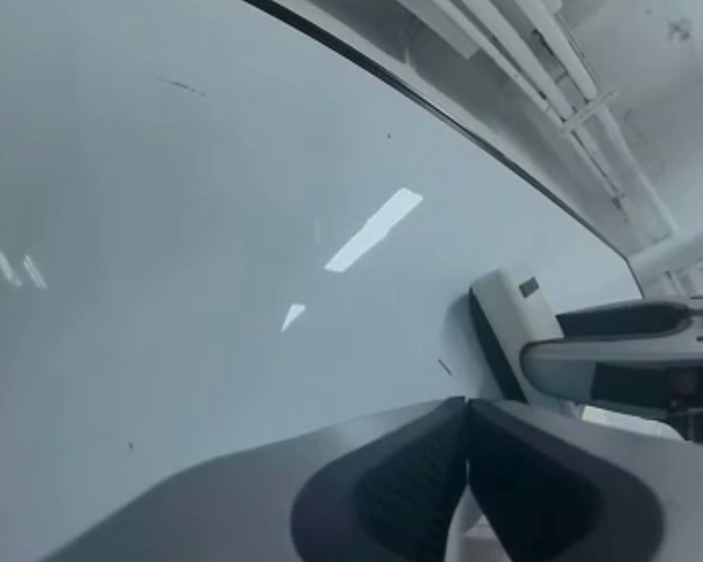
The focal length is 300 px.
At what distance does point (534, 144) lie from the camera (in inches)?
66.39

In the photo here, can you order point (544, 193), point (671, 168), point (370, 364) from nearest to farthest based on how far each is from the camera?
point (370, 364)
point (544, 193)
point (671, 168)

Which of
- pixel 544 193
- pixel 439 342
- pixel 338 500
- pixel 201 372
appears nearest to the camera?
pixel 338 500

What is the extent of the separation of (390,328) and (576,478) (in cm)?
10.6

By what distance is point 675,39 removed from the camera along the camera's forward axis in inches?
33.26

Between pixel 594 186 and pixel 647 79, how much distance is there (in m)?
0.976

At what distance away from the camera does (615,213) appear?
5.697ft

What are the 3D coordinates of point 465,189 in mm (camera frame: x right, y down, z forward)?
(100, -84, 255)

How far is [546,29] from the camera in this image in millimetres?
863

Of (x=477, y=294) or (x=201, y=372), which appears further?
(x=477, y=294)

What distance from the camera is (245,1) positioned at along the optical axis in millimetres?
210

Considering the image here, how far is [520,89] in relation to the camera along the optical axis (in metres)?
1.492

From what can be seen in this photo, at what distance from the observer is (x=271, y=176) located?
154mm

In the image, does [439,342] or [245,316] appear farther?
[439,342]

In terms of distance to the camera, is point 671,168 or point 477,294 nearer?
point 477,294

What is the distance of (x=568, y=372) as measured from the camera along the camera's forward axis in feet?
0.386

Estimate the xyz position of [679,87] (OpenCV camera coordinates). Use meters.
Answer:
(2.298, -1.461, 1.093)

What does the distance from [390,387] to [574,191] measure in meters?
2.530

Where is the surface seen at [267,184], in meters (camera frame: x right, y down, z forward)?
(-0.042, -0.045, 0.151)

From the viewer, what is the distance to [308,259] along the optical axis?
0.474 ft

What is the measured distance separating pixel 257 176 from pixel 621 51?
2.386 metres

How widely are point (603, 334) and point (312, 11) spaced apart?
1.251 meters

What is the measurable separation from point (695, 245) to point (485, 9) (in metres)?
1.849
